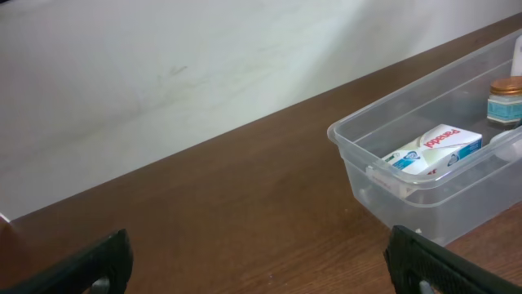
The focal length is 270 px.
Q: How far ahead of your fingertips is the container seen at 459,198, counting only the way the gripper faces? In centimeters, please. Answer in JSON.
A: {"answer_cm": 11}
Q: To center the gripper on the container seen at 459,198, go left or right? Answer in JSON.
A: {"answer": "right"}
